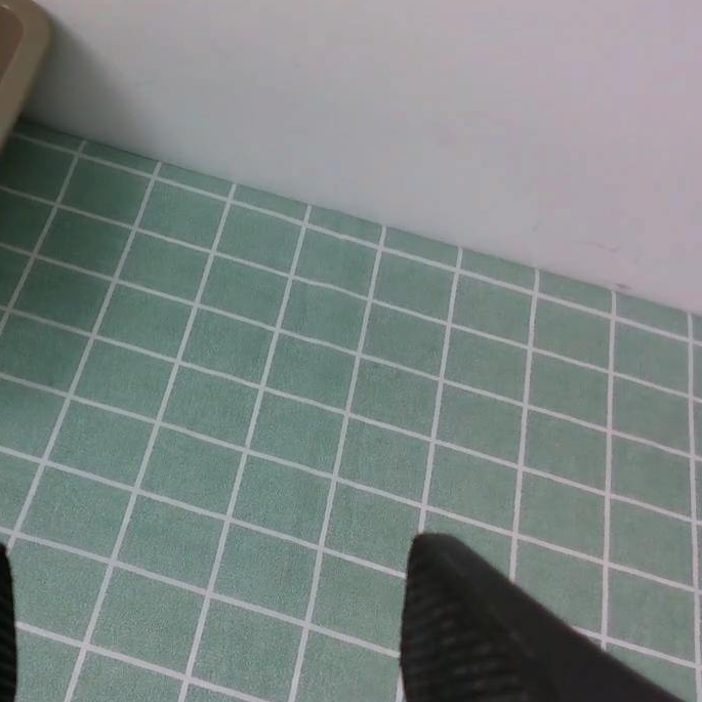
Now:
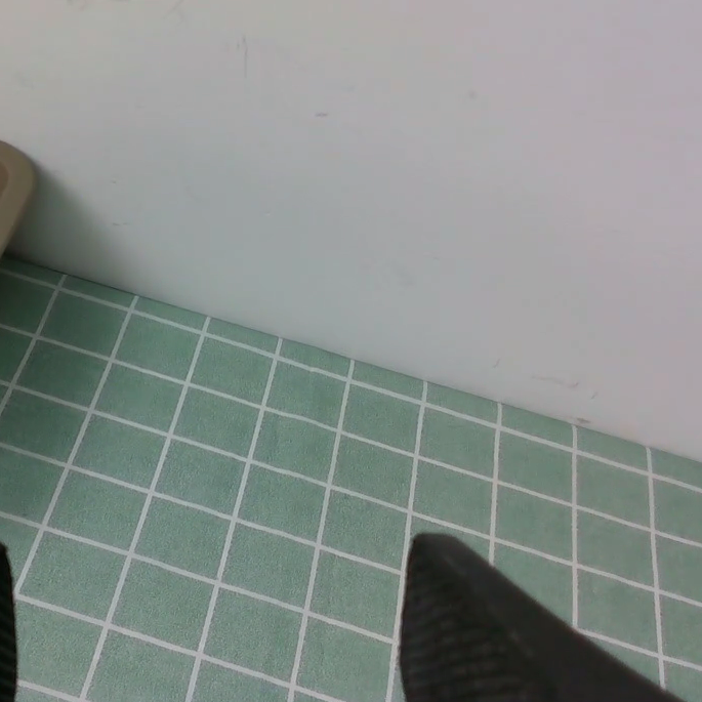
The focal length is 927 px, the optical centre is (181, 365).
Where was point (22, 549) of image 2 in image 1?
[49, 418]
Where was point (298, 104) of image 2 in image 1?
out of view
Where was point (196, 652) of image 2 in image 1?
[225, 515]
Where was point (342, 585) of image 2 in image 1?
[371, 452]
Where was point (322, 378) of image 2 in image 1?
[352, 246]
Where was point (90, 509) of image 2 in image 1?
[117, 379]
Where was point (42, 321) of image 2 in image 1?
[62, 189]
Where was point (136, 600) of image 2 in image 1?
[165, 466]
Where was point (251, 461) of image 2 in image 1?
[279, 330]
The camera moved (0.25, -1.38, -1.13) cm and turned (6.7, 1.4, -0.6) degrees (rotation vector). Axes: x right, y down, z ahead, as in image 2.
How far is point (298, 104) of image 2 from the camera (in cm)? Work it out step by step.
Match in image 1: out of view, so can't triangulate
Depth: about 47.4 cm
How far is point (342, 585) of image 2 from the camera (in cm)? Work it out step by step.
Match in image 1: (371, 452)
Lens distortion: small
Corrected for the turn = (371, 452) rotated by (-6.7, -1.4, 0.6) degrees = (349, 564)
Disparity in y = 564 - 585 = -21 px
Pixels from centre = 564 - 365 = 199 px
Depth = (focal length * move down - pixels from centre * move ahead) / disparity = (927 * (-1.38) - 199 * (-1.13)) / (-21) = (-1279.26 - (-224.87)) / (-21) = -1054.39 / (-21) = 50.2 cm
